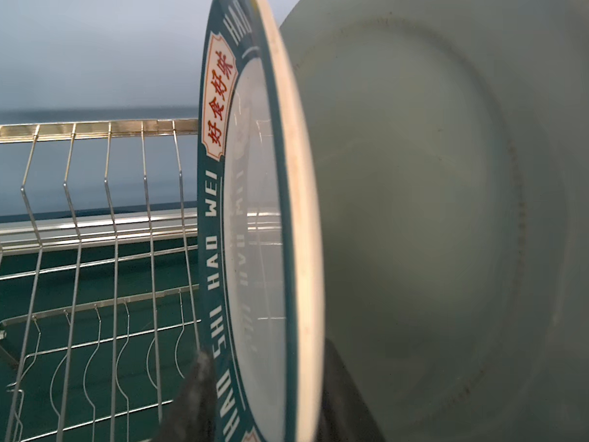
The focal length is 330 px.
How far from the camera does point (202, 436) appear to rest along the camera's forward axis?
2.89 inches

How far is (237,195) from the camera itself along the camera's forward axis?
0.17 meters

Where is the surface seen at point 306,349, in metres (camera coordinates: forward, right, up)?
(0.062, 0.002, -0.021)

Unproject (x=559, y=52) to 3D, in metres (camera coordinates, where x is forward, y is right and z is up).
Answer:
(0.082, 0.061, 0.037)

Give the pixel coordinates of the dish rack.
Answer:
(37,209)

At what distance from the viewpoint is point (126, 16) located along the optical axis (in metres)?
0.29

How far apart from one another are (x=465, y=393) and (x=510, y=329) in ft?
0.08

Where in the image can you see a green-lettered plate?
[256, 209]

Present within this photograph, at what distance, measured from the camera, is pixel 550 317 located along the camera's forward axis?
93 mm

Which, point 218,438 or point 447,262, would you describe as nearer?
point 447,262

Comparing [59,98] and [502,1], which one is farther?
[59,98]

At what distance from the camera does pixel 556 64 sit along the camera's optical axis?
0.08 meters

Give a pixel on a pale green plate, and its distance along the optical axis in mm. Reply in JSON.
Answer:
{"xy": [469, 209], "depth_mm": 106}

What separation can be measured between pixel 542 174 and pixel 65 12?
1.230 ft

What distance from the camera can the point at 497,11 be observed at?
3.59 inches

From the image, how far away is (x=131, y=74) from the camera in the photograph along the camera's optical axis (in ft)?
1.10

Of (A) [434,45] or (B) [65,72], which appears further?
(B) [65,72]

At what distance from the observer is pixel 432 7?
0.11 meters

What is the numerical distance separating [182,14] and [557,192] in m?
0.34
